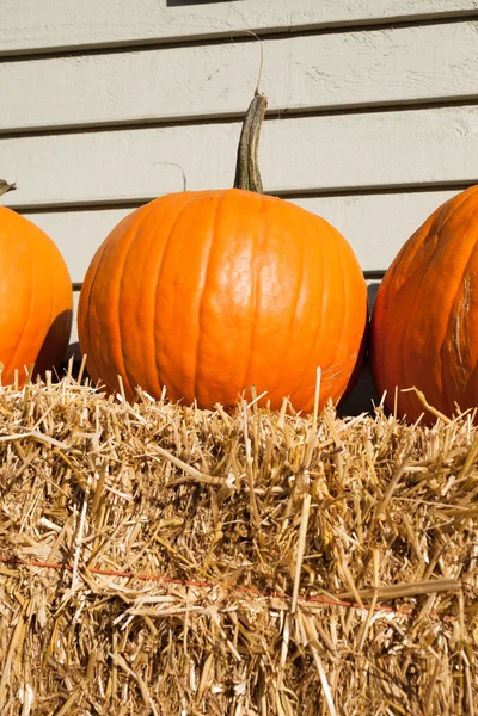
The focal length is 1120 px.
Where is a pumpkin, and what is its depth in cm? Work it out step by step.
Position in the image: (224, 297)
Endpoints: (80, 300), (365, 292)
Size in pixels = √((365 - 80)² + (300 - 292)²) = 285 px
Real size ≈ 31.7 cm
Distance from the camera = focal length × real size / size in pixels = 1120 × 31.7 / 285 = 124.6 cm
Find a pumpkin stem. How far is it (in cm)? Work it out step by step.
Position in the image: (250, 147)
Endpoints: (245, 189), (257, 90)
Size in pixels = √((257 - 245)² + (189 - 90)²) = 100 px
Real size ≈ 12.4 cm
Distance from the camera = focal length × real size / size in pixels = 1120 × 12.4 / 100 = 138.9 cm
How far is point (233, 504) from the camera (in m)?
1.027
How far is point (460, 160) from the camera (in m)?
1.522
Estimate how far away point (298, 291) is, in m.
1.244
